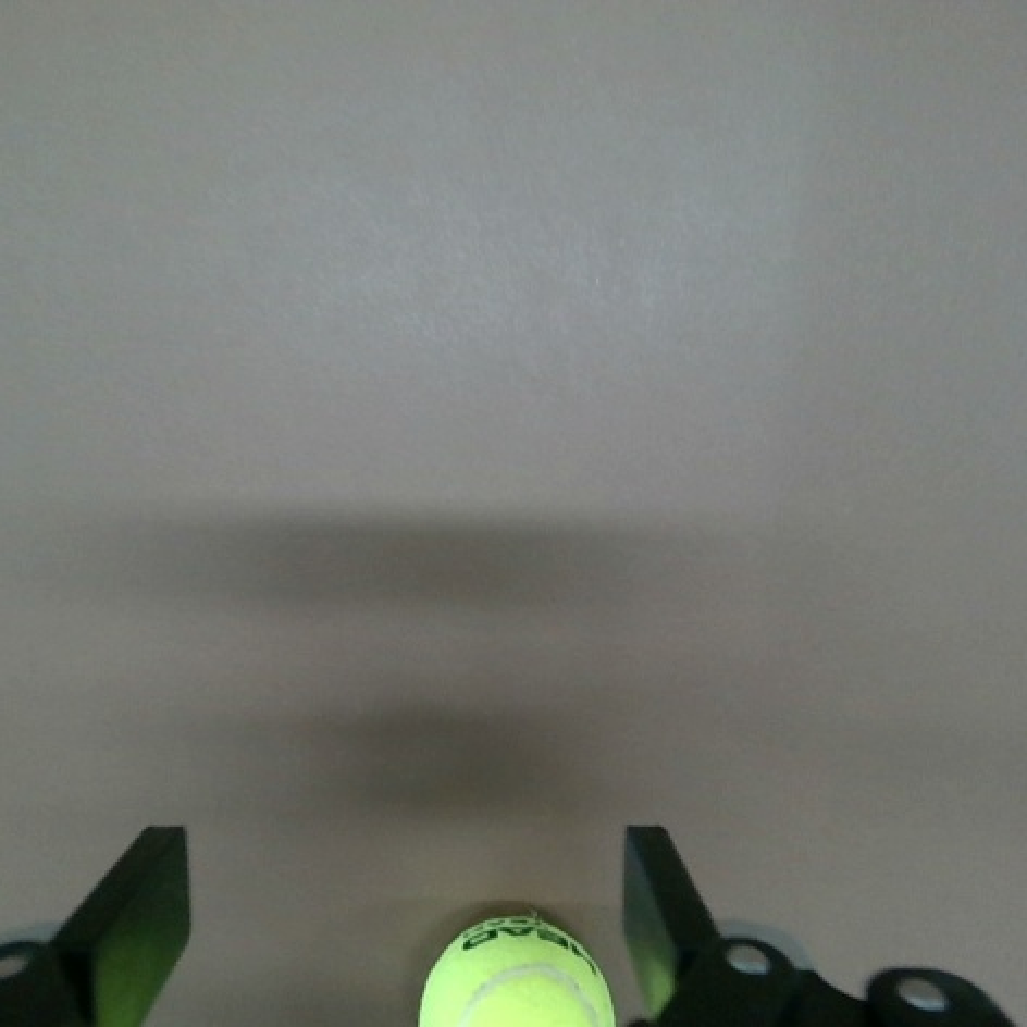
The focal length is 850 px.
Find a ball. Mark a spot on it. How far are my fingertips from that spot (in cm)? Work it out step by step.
Where the fingertips would meet: pixel (406, 850), depth ≈ 16.4 cm
Ball: pixel (516, 980), depth ≈ 27.2 cm
Forward = object depth − fingertip depth = 27.2 − 16.4 = 10.8 cm
Right of the fingertips ≈ 2.9 cm
Down from the fingertips ≈ 8.3 cm
Total distance = √(forward² + right² + down²) = √(10.8² + 2.9² + 8.3²) = 13.9 cm
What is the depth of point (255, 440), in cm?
27.6
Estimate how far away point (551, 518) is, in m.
0.28
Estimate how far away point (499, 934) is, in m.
0.29
